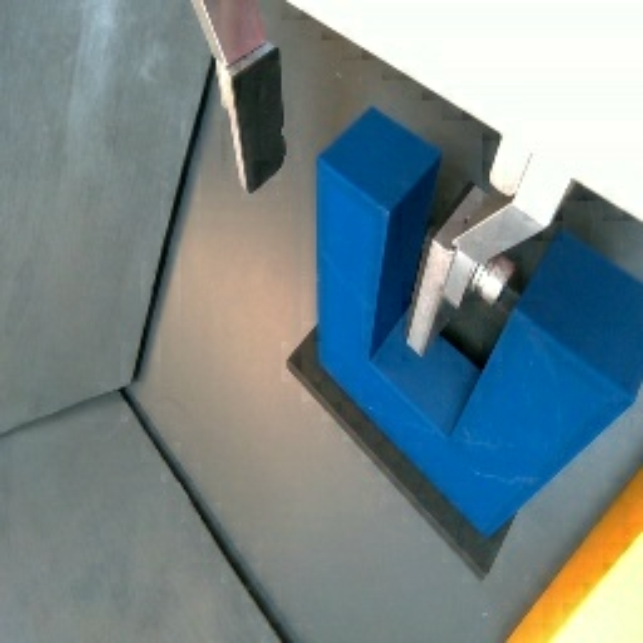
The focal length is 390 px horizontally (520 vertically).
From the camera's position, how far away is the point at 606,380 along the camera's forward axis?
9.3cm

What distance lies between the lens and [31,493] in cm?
32.3

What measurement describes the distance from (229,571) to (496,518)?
206 millimetres

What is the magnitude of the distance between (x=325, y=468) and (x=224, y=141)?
180mm

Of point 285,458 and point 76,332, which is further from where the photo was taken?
point 76,332

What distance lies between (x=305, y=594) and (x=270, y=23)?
0.922 feet

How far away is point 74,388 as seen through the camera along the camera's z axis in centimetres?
33.7

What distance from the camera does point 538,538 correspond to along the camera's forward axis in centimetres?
18.6

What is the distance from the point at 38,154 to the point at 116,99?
64 millimetres

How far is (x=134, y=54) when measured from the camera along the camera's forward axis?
0.846ft

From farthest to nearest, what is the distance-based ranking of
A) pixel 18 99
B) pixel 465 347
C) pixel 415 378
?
pixel 18 99 > pixel 465 347 > pixel 415 378

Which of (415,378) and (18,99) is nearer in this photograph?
(415,378)

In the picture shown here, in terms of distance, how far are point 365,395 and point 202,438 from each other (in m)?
0.17

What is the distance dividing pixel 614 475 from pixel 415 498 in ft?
0.28

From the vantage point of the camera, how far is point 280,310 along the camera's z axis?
258 millimetres

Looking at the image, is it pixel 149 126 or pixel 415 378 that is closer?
pixel 415 378

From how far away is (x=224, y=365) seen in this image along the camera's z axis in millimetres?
289

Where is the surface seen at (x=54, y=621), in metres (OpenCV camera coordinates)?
(-0.190, 0.164, 0.283)

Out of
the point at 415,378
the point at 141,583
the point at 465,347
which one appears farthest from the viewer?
the point at 141,583

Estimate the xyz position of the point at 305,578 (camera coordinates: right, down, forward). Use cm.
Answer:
(-0.6, 13.1, 26.3)

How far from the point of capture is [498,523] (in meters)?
0.15

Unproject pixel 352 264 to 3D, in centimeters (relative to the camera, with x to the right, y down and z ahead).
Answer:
(1.4, -1.5, 14.3)

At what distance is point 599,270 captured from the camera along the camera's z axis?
4.20 inches
